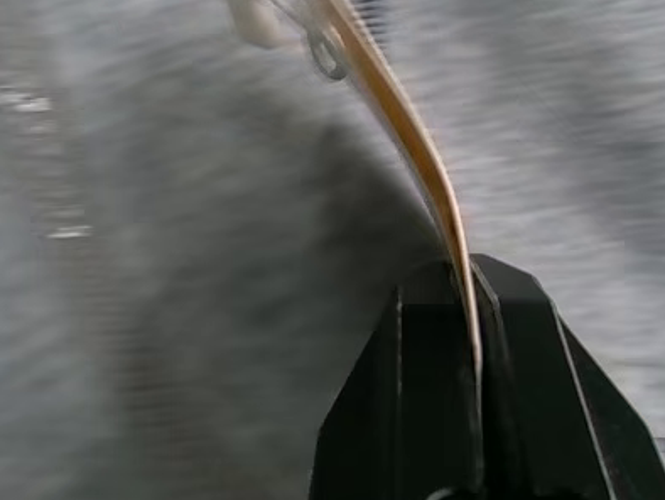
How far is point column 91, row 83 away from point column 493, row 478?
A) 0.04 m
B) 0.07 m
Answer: B) 0.07 m
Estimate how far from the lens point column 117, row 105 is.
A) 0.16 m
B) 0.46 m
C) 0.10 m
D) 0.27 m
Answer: C) 0.10 m
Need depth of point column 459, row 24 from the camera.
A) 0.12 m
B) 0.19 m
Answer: A) 0.12 m
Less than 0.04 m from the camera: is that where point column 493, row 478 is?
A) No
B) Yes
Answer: A) No
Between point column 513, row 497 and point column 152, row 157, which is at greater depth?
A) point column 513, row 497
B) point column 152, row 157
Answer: B) point column 152, row 157
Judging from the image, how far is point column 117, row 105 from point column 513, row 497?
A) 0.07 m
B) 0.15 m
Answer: A) 0.07 m
